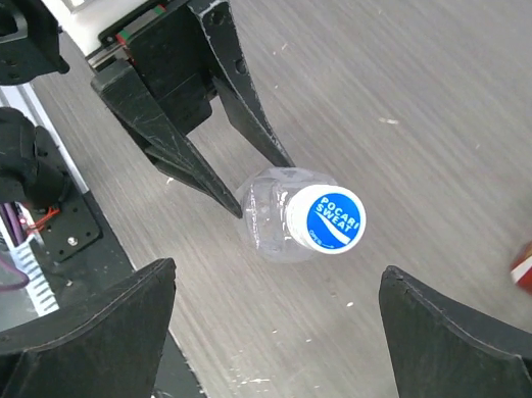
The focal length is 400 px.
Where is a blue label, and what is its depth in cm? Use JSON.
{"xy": [334, 214], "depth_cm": 17.2}
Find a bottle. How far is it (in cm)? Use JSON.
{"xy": [299, 216], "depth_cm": 17.5}
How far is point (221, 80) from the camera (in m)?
0.255
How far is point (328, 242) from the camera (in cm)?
17.4
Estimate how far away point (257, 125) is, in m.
0.263
